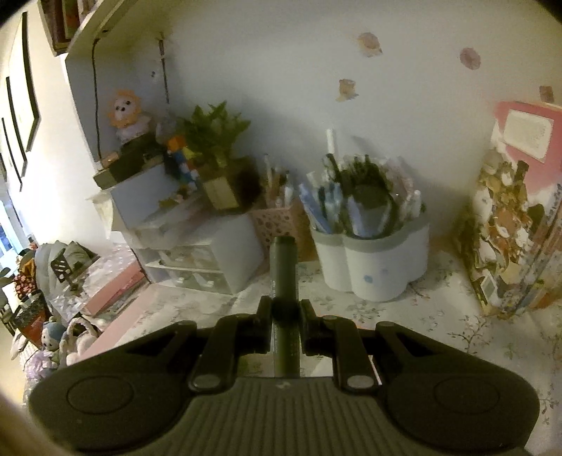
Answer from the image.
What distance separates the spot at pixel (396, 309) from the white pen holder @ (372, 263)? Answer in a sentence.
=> It comes to 7 cm.
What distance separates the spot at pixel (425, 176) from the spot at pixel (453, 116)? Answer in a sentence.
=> It comes to 10 cm.
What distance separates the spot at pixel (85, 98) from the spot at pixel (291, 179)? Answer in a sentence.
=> It comes to 42 cm.
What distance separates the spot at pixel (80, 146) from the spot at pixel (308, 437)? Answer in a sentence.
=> It comes to 92 cm.
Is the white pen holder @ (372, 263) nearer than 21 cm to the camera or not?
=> no
